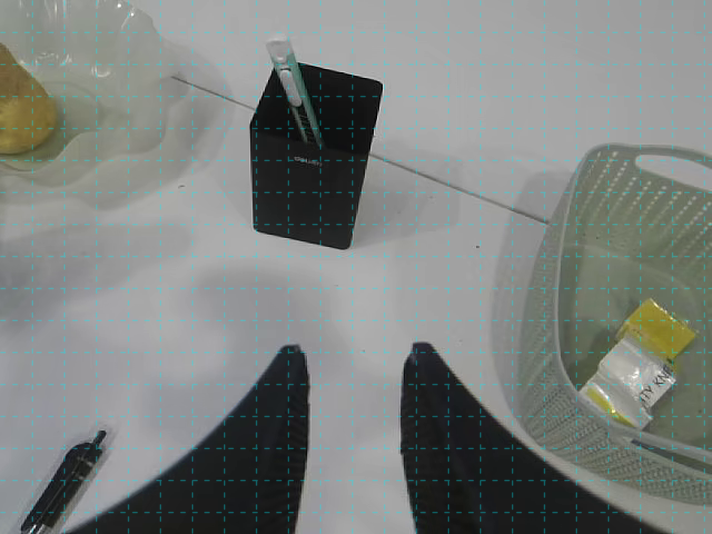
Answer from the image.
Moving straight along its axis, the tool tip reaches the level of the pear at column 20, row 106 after 30.8 cm.
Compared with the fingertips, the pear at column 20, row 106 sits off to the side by 23.2 cm to the left.
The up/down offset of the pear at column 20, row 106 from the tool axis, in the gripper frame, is 0.1 cm up.
